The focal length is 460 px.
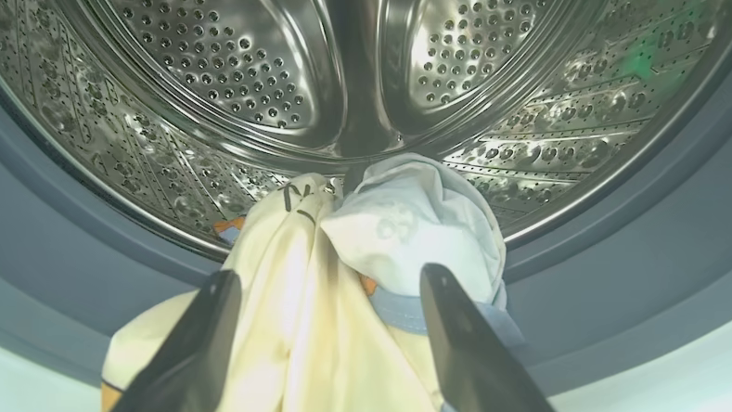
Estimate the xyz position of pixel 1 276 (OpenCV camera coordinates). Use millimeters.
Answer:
(-102, 20, 122)

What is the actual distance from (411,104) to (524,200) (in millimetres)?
164

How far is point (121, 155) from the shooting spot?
0.376m

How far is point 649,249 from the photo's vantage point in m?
0.207

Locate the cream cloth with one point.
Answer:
[316,355]

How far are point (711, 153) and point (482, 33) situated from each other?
11.67 inches

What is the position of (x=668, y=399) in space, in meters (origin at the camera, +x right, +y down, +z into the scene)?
(0.136, 0.087, 0.212)

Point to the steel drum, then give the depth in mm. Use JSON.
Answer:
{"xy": [344, 59], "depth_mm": 447}

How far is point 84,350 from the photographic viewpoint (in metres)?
0.143

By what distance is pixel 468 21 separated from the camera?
0.447 metres

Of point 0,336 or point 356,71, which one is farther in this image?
point 356,71

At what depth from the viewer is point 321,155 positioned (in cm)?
51.5

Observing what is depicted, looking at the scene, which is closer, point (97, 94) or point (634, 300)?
point (634, 300)

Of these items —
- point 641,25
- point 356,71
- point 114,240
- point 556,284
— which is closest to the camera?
point 114,240

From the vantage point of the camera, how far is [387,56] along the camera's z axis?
443mm

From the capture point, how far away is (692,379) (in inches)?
8.05

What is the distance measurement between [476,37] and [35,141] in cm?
40.1

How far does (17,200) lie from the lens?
14.4 centimetres

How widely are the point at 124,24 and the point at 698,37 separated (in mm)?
480
